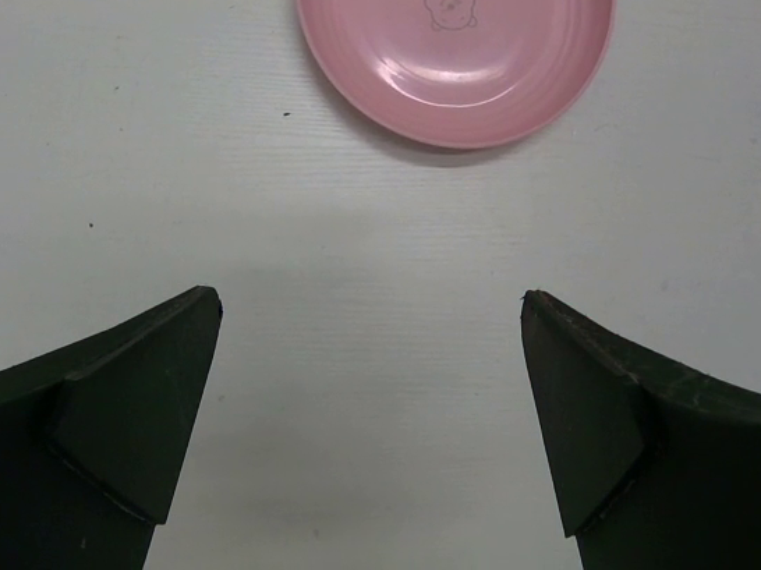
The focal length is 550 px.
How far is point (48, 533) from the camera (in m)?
0.079
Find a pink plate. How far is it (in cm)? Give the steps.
Location: (457, 18)
Edge pixels: (303, 25), (611, 25)
Span in the image = 611 − 303 = 308 px
Physical span ≈ 19.3 cm
Depth = focal length × physical span / span in the image = 550 × 19.3 / 308 = 34.5 cm
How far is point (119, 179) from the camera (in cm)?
33.3
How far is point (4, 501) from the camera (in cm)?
7.0
